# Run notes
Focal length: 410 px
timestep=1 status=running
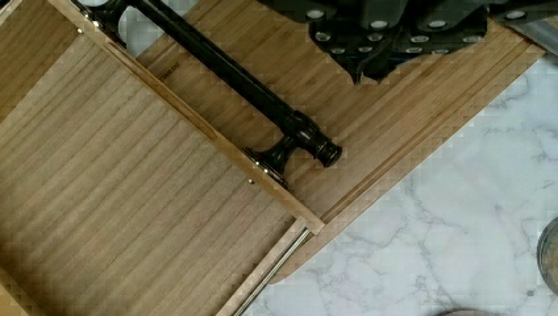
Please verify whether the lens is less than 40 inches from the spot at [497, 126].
yes
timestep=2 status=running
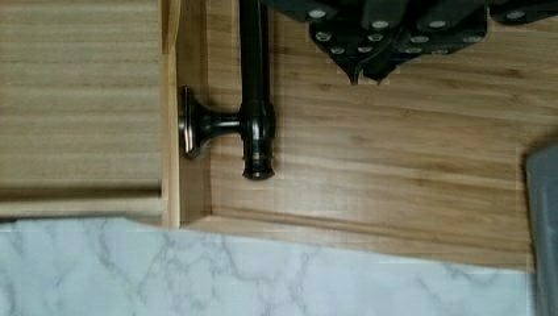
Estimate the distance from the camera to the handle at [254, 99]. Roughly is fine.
Its depth is about 12 inches.
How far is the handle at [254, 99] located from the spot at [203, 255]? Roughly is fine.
6 inches
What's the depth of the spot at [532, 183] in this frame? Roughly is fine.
Depth: 12 inches.
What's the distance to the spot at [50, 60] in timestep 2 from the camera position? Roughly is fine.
Its depth is about 15 inches.
